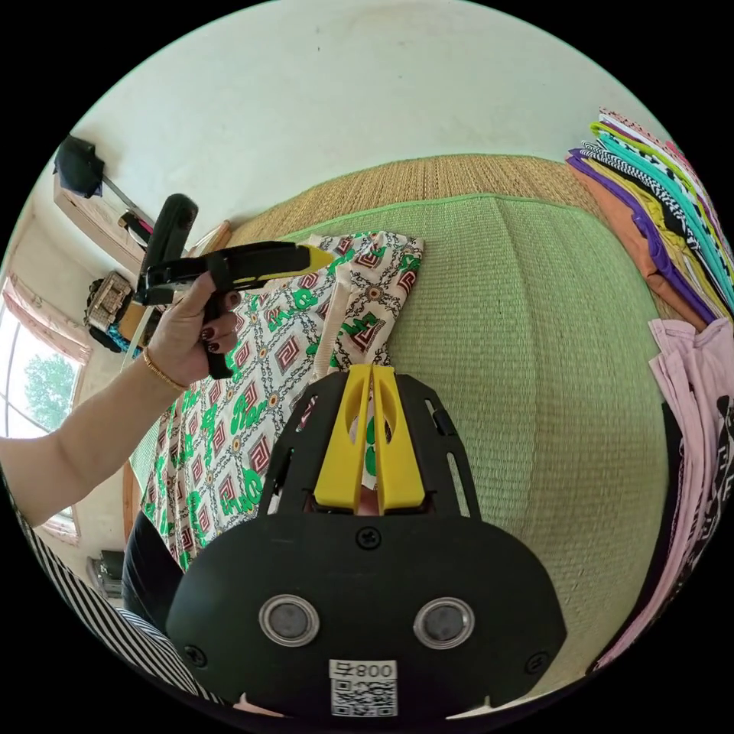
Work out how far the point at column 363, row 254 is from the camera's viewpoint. Around 29.9 centimetres.
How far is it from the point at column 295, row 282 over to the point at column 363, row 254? Around 13.1 centimetres.
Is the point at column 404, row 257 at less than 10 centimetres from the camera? No.
